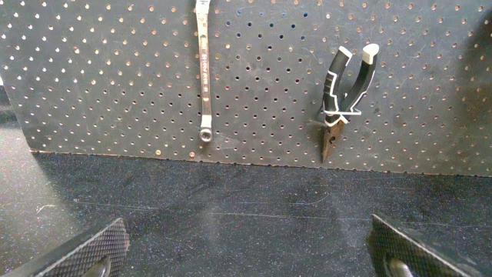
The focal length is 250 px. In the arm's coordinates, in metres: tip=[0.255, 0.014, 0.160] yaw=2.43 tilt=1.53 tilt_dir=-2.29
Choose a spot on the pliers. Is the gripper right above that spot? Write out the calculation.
Pliers: at (340, 103)
Going straight down, the gripper lands: below the image
Gap right in the image: about 0.116 m
Gap up in the image: about 0.240 m
Image right, in the arm's axes = (cos(yaw), sin(yaw)) = (cos(2.43), sin(2.43)) = (-0.757, 0.653)
Image up, in the arm's axes = (-sin(yaw), cos(yaw)) = (-0.653, -0.757)
Move = gap right * image right + gap up * image up = 0.116 * (-0.757, 0.653) + 0.240 * (-0.653, -0.757) = (-0.245, -0.106) m
New position = tip + move = (0.255, 0.014) + (-0.245, -0.106) = (0.010, -0.092) m
Distance to move = sqrt((-0.245)^2 + (-0.106)^2) = 0.267 m
Lined up (within 0.02 m)? 0.267 >= 0.02, so no
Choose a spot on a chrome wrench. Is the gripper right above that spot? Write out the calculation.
Chrome wrench: at (207, 118)
Going straight down, the gripper lands: below the image
Gap right in the image: about -0.055 m
Gap up in the image: about 0.237 m
Image right, in the arm's axes = (cos(yaw), sin(yaw)) = (cos(2.43), sin(2.43)) = (-0.757, 0.653)
Image up, in the arm's axes = (-sin(yaw), cos(yaw)) = (-0.653, -0.757)
Move = gap right * image right + gap up * image up = -0.055 * (-0.757, 0.653) + 0.237 * (-0.653, -0.757) = (-0.113, -0.215) m
New position = tip + move = (0.255, 0.014) + (-0.113, -0.215) = (0.142, -0.201) m
Distance to move = sqrt((-0.113)^2 + (-0.215)^2) = 0.243 m
Lined up (within 0.02 m)? 0.243 >= 0.02, so no
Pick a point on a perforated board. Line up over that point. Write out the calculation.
Perforated board: at (100, 71)
Going straight down, the gripper lands: below the image
Gap right in the image: about -0.201 m
Gap up in the image: about 0.252 m
Image right, in the arm's axes = (cos(yaw), sin(yaw)) = (cos(2.43), sin(2.43)) = (-0.757, 0.653)
Image up, in the arm's axes = (-sin(yaw), cos(yaw)) = (-0.653, -0.757)
Move = gap right * image right + gap up * image up = -0.201 * (-0.757, 0.653) + 0.252 * (-0.653, -0.757) = (-0.012, -0.322) m
New position = tip + move = (0.255, 0.014) + (-0.012, -0.322) = (0.243, -0.308) m
Distance to move = sqrt((-0.012)^2 + (-0.322)^2) = 0.322 m
Lined up to begin with (within 0.02 m)? 0.322 >= 0.02, so no
